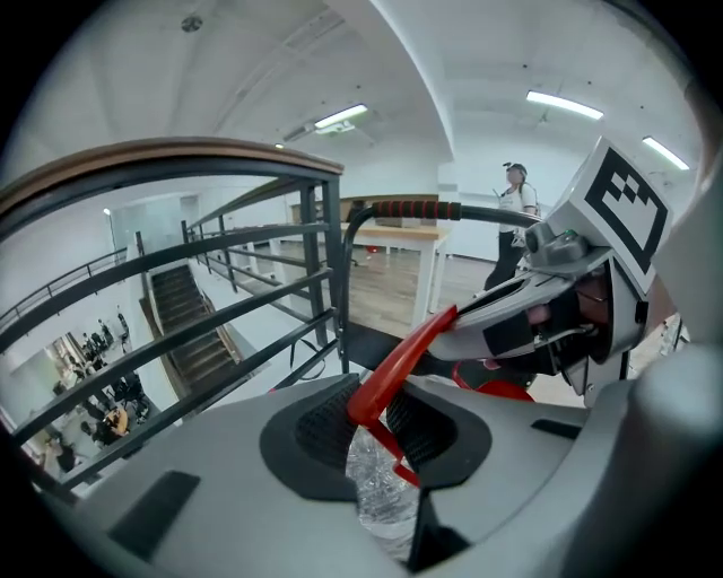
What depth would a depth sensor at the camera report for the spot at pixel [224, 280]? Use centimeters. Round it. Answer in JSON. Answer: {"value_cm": 204}
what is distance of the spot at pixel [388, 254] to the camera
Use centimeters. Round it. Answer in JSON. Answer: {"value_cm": 389}
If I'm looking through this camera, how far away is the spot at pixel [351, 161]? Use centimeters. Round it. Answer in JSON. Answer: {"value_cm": 410}
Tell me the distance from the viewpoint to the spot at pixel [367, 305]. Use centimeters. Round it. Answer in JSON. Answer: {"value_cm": 169}
